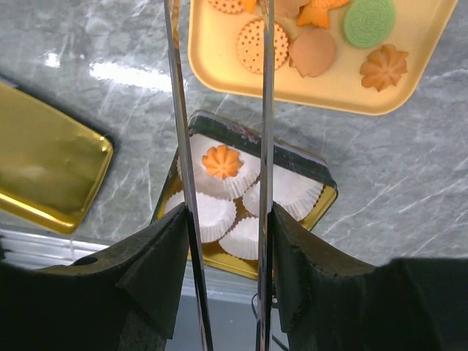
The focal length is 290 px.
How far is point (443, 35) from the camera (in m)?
0.265
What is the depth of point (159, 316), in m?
0.092
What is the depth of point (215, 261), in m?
0.375
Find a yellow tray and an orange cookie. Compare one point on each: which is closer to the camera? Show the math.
Yellow tray: at (54, 159), depth ≈ 34.1 cm
Orange cookie: at (312, 50), depth ≈ 25.7 cm
Comparison: 25.7 < 34.1
Answer: orange cookie
